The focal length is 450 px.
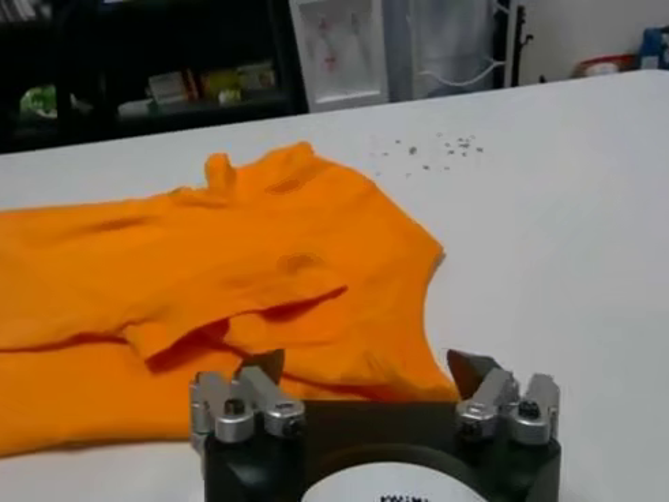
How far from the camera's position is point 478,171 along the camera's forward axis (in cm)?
42.4

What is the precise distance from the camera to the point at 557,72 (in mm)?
1908

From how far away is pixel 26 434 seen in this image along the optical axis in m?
0.263

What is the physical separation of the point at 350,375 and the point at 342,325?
0.139 feet

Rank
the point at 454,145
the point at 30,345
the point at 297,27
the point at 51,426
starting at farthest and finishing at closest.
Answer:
the point at 297,27
the point at 454,145
the point at 30,345
the point at 51,426

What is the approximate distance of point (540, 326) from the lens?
0.884ft

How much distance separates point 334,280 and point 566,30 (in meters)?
1.995

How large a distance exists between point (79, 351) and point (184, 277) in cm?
8.9

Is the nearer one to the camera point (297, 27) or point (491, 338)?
point (491, 338)

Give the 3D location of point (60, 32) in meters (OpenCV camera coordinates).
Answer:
(-0.678, -0.542, 1.116)

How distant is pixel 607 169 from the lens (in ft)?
1.282

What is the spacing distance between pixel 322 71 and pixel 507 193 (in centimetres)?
134.4

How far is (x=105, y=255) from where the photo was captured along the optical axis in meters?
0.406

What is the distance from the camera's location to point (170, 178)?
20.43 inches

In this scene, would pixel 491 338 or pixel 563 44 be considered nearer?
pixel 491 338

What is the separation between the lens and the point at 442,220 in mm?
372

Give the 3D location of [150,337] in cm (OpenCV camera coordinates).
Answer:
(-12.6, 5.9, 30.8)

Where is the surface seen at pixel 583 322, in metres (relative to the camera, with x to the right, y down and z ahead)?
(0.152, 0.043, 0.266)

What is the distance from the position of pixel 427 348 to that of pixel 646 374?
117 millimetres

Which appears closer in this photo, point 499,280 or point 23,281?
point 499,280

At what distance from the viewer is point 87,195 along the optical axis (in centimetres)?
51.6

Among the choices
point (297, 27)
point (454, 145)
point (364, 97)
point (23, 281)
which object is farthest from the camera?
point (364, 97)

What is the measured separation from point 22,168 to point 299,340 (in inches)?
21.53
